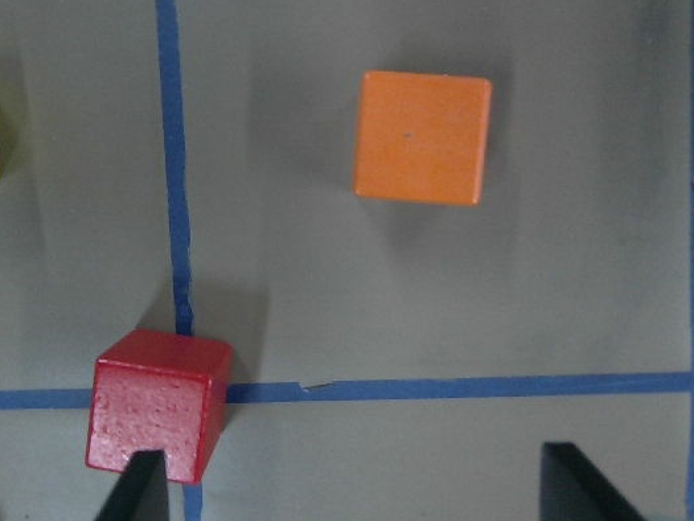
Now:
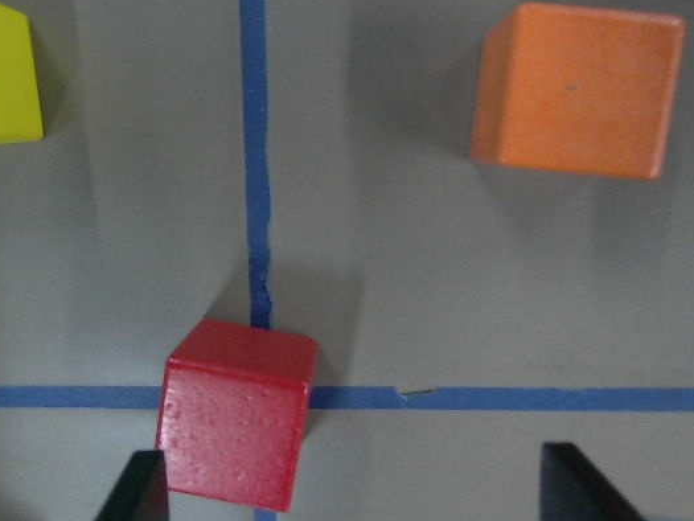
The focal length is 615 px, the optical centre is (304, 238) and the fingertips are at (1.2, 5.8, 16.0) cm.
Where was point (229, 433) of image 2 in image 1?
[149, 419]
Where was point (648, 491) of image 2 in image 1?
[513, 465]
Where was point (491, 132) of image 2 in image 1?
[354, 170]
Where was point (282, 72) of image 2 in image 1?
[196, 122]
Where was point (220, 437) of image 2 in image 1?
[142, 423]
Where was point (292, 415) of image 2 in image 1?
[200, 403]
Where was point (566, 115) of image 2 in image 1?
[403, 157]
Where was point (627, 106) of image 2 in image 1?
[450, 149]
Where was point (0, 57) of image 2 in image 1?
out of view
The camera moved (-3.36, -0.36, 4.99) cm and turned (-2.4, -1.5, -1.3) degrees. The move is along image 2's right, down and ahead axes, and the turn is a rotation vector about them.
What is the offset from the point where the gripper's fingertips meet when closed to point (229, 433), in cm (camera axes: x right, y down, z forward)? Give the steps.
Match in image 1: (149, 419)
Lens distortion: small
With the camera's turn undone = (149, 419) rotated by (2.4, 1.5, 1.3) degrees = (164, 387)
Shift in x = 164 - 229 = -65 px
Pixels from centre = 164 - 304 = -140 px
Depth = (focal length * move right - pixels from centre * move ahead) / shift = (615 * (-3.36) - (-140) * 4.99) / (-65) = (-2066.4 - (-698.6)) / (-65) = -1367.8 / (-65) = 21.0 cm
Right of the camera = (x - centre x) * depth / focal length = (229 - 304) * 21.0 / 615 = -2.6 cm
Down from the camera = (y - centre y) * depth / focal length = (433 - 238) * 21.0 / 615 = 6.7 cm
From the fingertips = (right, down, depth) - fingertips = (-2.6, 6.7, 21.0) - (1.2, 5.8, 16.0) = (-3.8, 0.9, 5.0) cm
Is that point where the fingertips would close? no
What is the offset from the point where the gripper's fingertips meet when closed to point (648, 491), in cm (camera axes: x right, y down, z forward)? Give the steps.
Match in image 1: (513, 465)
Lens distortion: small
With the camera's turn undone = (513, 465) rotated by (2.4, 1.5, 1.3) degrees = (523, 443)
Shift in x = 523 - 648 = -125 px
Pixels from centre = 523 - 304 = 219 px
Depth = (focal length * move right - pixels from centre * move ahead) / shift = (615 * (-3.36) - 219 * 4.99) / (-125) = (-2066.4 - 1092.81) / (-125) = -3159.21 / (-125) = 25.3 cm
Right of the camera = (x - centre x) * depth / focal length = (648 - 304) * 25.3 / 615 = 14.2 cm
Down from the camera = (y - centre y) * depth / focal length = (491 - 238) * 25.3 / 615 = 10.4 cm
From the fingertips = (right, down, depth) - fingertips = (14.2, 10.4, 25.3) - (1.2, 5.8, 16.0) = (13.0, 4.6, 9.3) cm
Is that point where the fingertips would close? no
